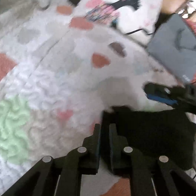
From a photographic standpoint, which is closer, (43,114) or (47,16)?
(43,114)

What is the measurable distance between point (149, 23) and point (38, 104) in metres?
0.512

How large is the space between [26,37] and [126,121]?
29.7 cm

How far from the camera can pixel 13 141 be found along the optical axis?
11.6 cm

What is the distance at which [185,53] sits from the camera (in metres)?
0.444

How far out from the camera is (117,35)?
1.351 ft

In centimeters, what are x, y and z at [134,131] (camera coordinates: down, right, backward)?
(6.5, 7.1, -20.9)

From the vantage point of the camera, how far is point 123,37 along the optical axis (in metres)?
0.425

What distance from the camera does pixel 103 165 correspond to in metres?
0.159

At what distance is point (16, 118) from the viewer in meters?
0.133

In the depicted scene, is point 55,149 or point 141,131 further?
point 141,131

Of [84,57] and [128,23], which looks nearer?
[84,57]

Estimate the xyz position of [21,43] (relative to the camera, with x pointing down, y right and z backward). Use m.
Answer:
(-0.119, -0.173, -0.191)

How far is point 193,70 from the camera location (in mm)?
490

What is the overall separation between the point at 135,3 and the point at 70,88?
433mm

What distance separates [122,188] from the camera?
5.88 inches

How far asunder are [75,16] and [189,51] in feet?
1.924
